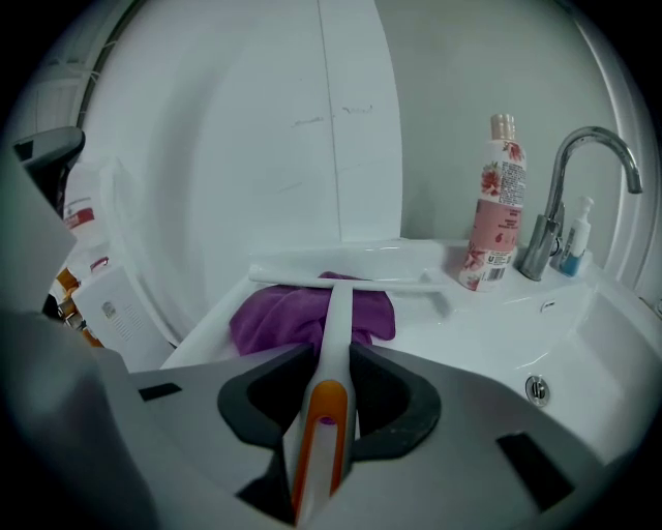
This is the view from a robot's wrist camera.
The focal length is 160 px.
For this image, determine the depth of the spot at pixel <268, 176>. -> Roughly 0.216m.
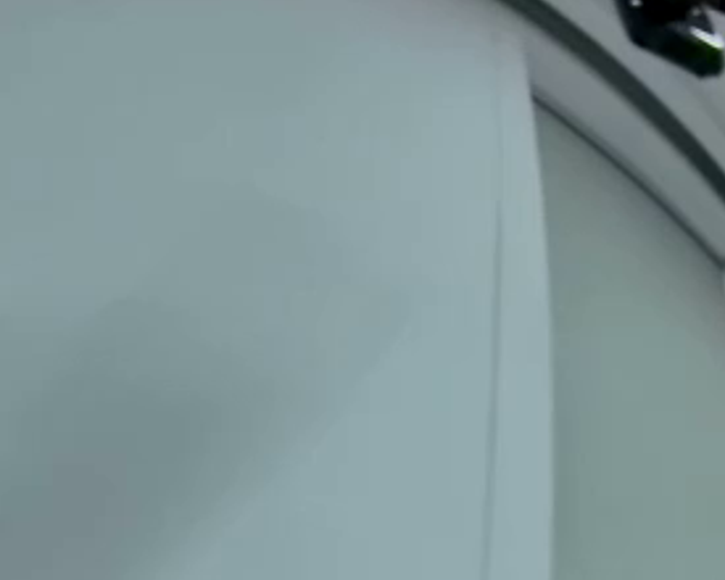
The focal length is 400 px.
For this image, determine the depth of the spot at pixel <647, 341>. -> Roughly 0.895m.
